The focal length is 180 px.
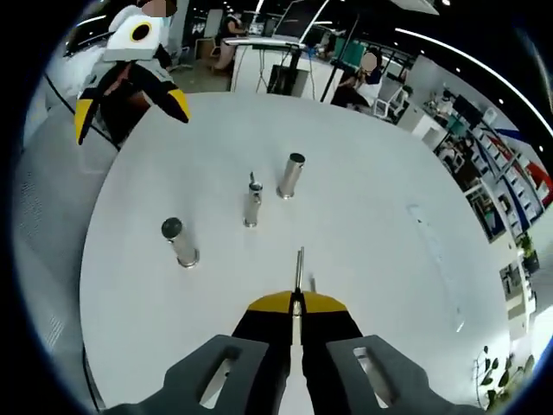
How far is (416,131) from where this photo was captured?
237.8 centimetres

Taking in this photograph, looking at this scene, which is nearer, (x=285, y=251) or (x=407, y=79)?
(x=285, y=251)

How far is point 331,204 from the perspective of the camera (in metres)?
0.272

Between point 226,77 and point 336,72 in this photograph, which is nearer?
point 336,72

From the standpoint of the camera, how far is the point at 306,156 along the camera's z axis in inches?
12.94

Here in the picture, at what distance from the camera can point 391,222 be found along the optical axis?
11.32 inches

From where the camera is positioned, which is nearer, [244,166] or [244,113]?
[244,166]

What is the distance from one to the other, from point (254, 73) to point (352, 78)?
3.805 feet

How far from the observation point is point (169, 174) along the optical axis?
9.04 inches

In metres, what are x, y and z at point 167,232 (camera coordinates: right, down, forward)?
(-0.095, 0.017, 0.122)

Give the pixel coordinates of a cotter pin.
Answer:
[298, 267]

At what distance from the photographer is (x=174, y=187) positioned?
0.721ft

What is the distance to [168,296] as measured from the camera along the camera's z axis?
0.144m

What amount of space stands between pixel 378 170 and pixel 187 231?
391 mm

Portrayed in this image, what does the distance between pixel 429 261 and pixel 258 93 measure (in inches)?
24.39

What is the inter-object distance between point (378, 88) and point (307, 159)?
2.228 meters

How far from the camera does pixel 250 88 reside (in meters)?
1.586

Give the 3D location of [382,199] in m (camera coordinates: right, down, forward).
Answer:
(0.180, -0.023, 0.316)
